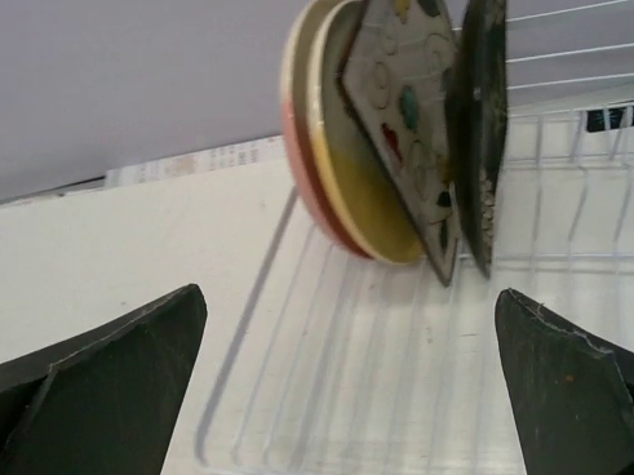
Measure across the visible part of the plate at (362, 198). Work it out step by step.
Actual size ≈ 16.8 cm
Opposite edges: (322, 22), (381, 260)
Size in the image = √((381 − 322)² + (260 − 22)²) = 245 px
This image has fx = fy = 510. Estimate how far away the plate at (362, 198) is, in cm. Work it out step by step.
Distance = focal length × actual size ÷ size in the image = 510 × 16.8 ÷ 245 = 35.0 cm
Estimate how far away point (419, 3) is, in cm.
39.9
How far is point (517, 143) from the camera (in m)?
0.501
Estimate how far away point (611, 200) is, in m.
0.439
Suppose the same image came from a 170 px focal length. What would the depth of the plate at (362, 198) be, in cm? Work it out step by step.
Distance = focal length × actual size ÷ size in the image = 170 × 16.8 ÷ 245 = 11.7 cm
